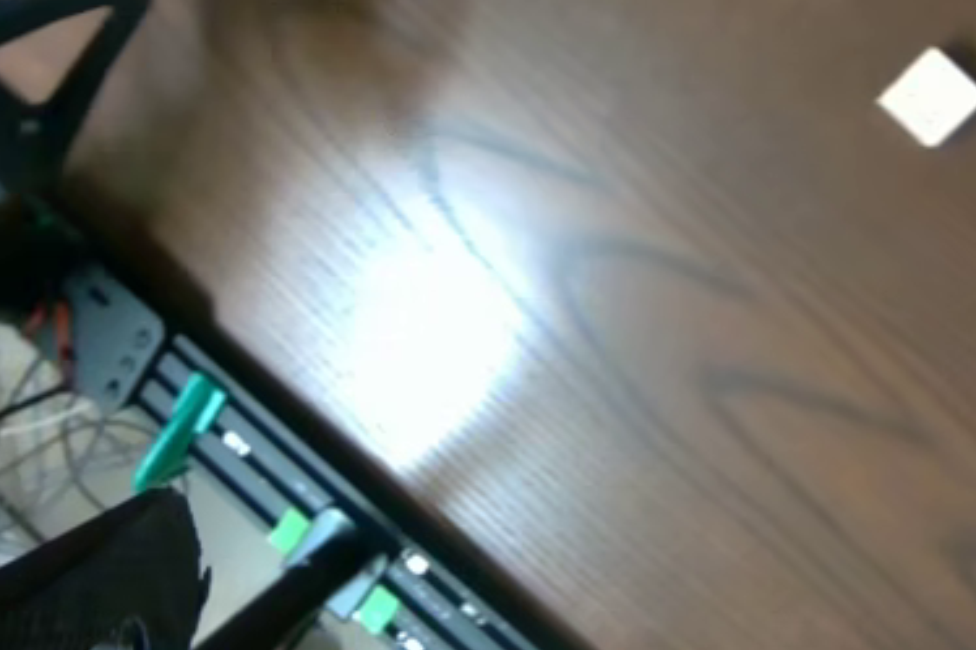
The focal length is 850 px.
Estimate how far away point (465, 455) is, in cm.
45.1
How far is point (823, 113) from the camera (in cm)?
39.0
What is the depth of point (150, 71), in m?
0.473
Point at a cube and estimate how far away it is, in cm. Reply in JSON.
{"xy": [932, 100], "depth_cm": 35.1}
